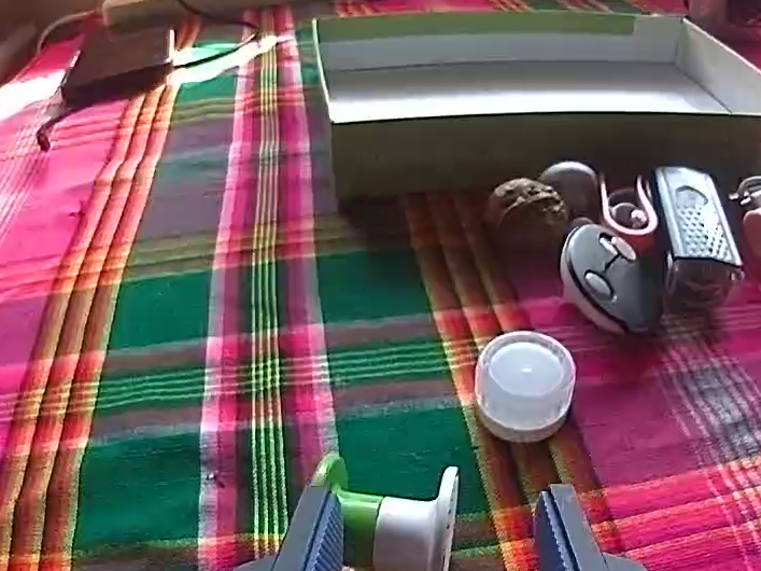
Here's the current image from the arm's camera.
Would turning the camera left swing it away from or toward the white cap at (525, 384)?
=> Away from
Is it wrong to say that the black key fob sits right of the green-and-white spool from the camera's point of view?
=> No
Cropping steadily from the left border, which object starts losing pixels first: the black key fob or the green-and-white spool?
=> The green-and-white spool
In a top-to-bottom list of what's in the photo, would the black remote be placed after the white cap at (525, 384)?
=> No
If a depth map placed the green-and-white spool at the distance where the black key fob really is, would the mapped distance for the green-and-white spool be too high or too low?
=> Too high
If the items were listed from top to bottom as they appear in the image, would the green-and-white spool come before the black remote?
=> No
